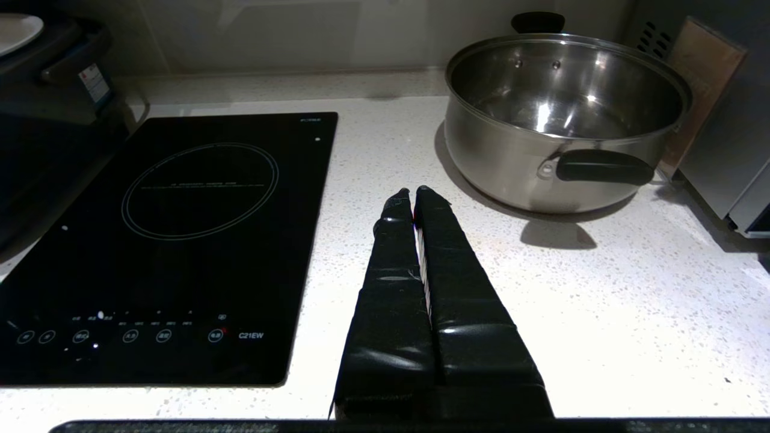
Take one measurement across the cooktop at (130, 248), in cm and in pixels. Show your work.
Physical span ≈ 29.6 cm
Edge pixels: (32, 248), (311, 248)
Span in the image = 311 - 32 = 279 px
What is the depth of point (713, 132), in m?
0.39
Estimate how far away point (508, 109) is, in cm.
50.5
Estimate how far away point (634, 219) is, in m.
0.41
